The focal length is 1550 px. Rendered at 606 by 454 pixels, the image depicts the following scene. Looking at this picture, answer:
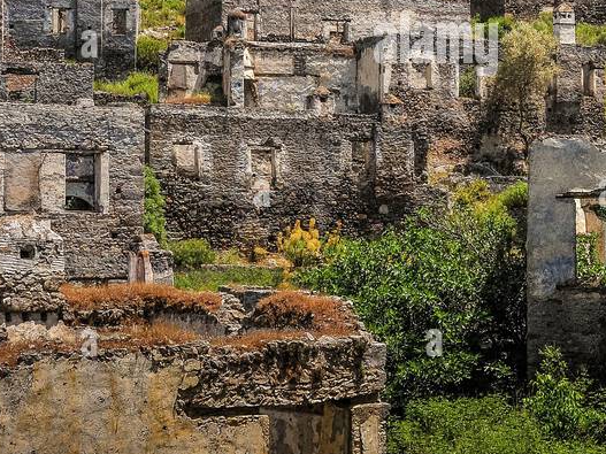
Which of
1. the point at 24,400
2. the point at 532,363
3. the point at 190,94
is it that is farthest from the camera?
the point at 190,94

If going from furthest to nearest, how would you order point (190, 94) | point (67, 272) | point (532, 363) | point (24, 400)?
point (190, 94)
point (67, 272)
point (532, 363)
point (24, 400)

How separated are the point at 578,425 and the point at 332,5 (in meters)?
27.7

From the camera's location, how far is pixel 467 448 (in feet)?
80.0

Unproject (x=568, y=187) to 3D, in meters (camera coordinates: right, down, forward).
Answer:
(4.99, -0.72, 28.87)

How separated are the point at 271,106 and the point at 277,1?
7.28 m

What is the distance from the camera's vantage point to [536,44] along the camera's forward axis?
46118mm

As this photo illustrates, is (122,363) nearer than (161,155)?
Yes

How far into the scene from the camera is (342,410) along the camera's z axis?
49.4ft

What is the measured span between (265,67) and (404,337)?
53.8 feet

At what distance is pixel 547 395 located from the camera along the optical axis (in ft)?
86.9

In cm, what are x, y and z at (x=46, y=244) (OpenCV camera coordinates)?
(-320, 20, 1982)

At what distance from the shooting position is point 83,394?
14.0 m

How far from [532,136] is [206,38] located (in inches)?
455

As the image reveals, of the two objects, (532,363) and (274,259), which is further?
(274,259)

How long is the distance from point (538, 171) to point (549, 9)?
2954 centimetres

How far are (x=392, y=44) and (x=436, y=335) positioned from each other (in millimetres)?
17780

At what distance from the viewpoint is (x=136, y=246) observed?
35796 mm

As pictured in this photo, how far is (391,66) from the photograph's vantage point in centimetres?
4493

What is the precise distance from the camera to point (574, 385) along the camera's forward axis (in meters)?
26.8

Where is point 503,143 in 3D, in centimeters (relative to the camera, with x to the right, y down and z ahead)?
(585, -244, 4502)

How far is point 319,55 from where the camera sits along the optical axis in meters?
45.3
